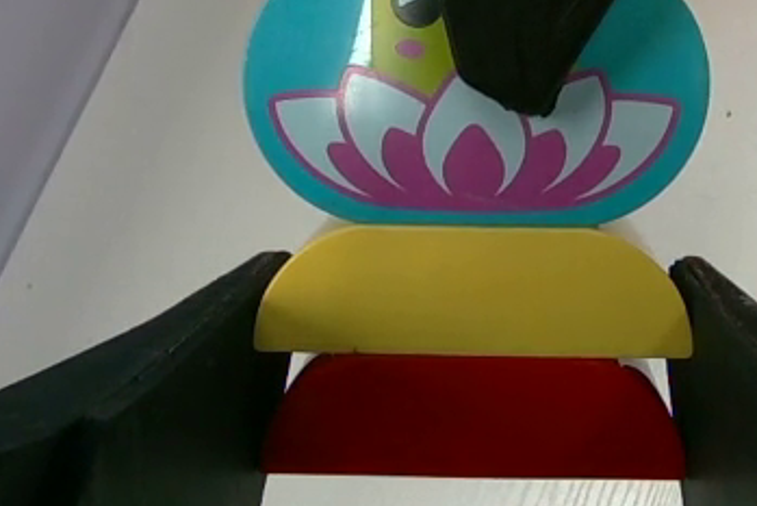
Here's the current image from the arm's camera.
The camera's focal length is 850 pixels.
### The red brick near (x=471, y=420) — how long is it? Measure in centimeters. A rough figure will do. Format: JSON
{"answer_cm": 6}

### How far away from the viewer does the yellow brick near (x=471, y=296) sit? Measure in centimeters. A rough figure will do. Format: JSON
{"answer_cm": 12}

### Would the red brick near (x=471, y=420) make it through a 3 cm-wide passage? Format: JSON
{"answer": true}

